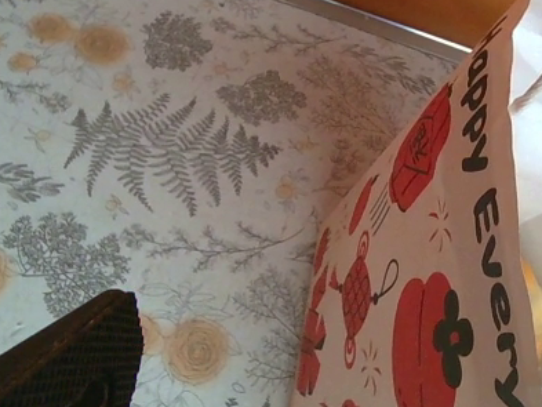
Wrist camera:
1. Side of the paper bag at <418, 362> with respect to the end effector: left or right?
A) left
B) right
B) right
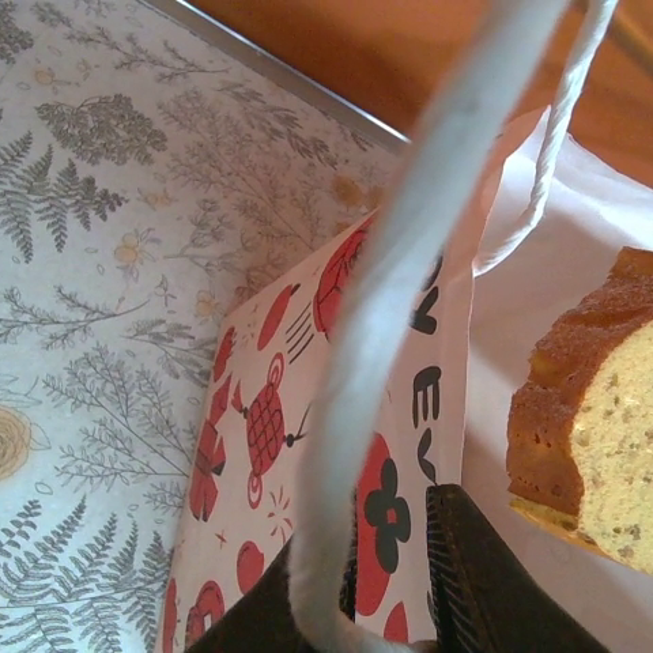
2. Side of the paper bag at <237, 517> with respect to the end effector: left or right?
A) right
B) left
B) left
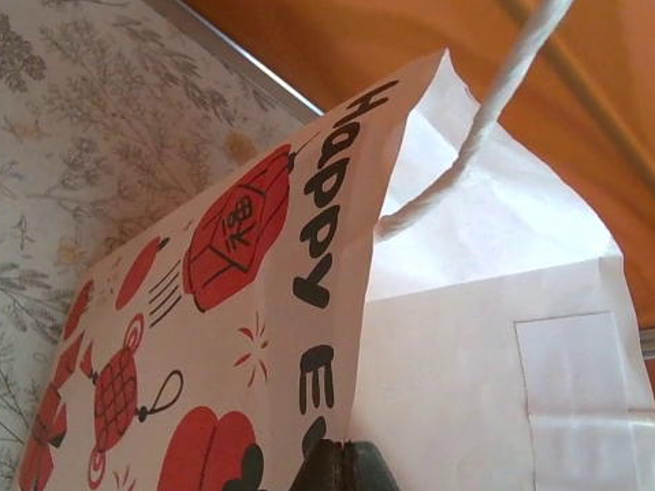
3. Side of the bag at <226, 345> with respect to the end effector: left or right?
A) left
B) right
A) left
